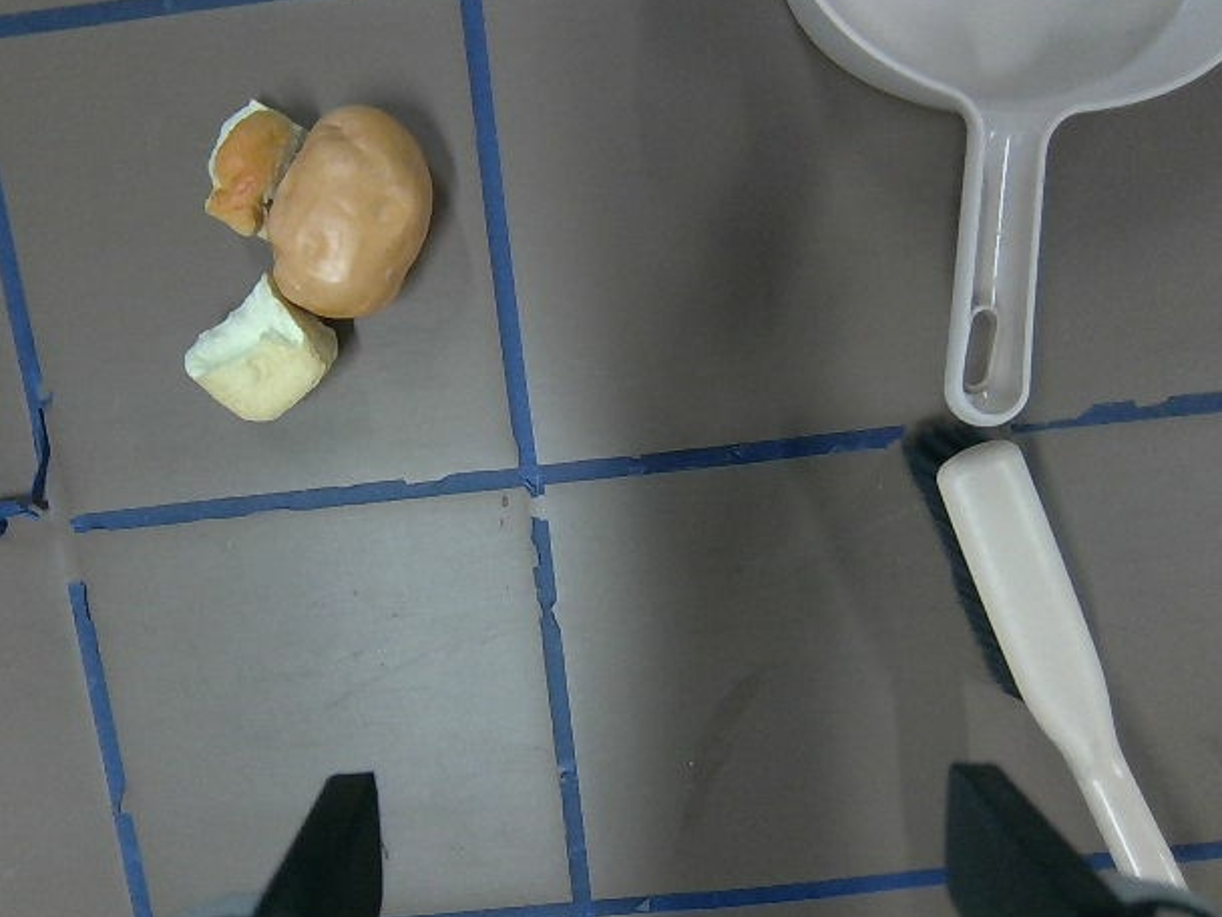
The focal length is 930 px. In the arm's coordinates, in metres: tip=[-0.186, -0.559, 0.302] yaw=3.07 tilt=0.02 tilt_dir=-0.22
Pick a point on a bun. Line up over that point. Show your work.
Bun: pixel (348, 210)
Spot straight below the gripper: (625, 506)
Gap right in the image ≈ -0.115 m
Gap up in the image ≈ 0.140 m
Image right, in the arm's axes = (cos(yaw), sin(yaw)) = (cos(3.07), sin(3.07)) = (-0.997, 0.072)
Image up, in the arm's axes = (-sin(yaw), cos(yaw)) = (-0.072, -0.997)
Move = gap right × image right + gap up × image up = -0.115 × (-0.997, 0.072) + 0.140 × (-0.072, -0.997) = (0.105, -0.148) m
Target = tip + move = (-0.186, -0.559) + (0.105, -0.148) = (-0.081, -0.707) m
Distance to move = √(0.105² + (-0.148)²) = 0.181 m
Lined up to begin with (within 0.02 m)? 0.181 ≥ 0.02, so no
